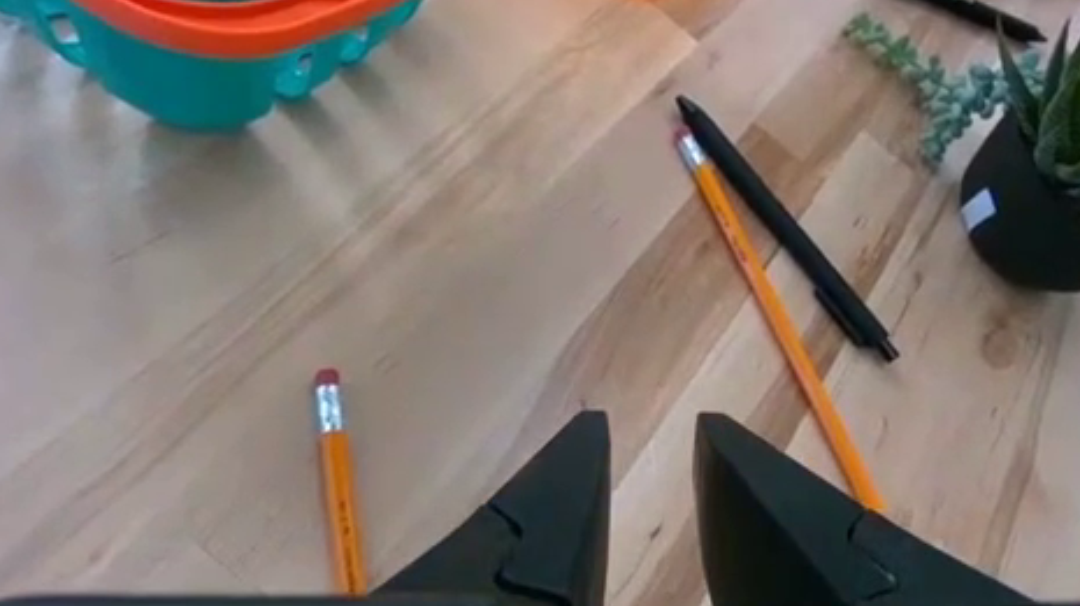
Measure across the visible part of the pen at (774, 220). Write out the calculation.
Actual size ~ 14.8 cm
Endpoints: (676, 101), (890, 361)
Size in the image = sqrt((890 - 676)**2 + (361 - 101)**2) = 337 px
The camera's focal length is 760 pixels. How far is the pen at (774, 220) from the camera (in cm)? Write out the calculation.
Depth = focal length * actual size / size in the image = 760 * 14.8 / 337 = 33.4 cm
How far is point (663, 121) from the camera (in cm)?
33.8
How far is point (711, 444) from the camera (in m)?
0.094
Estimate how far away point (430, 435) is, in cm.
24.1
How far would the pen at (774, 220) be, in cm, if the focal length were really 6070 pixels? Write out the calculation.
Depth = focal length * actual size / size in the image = 6070 * 14.8 / 337 = 266.6 cm
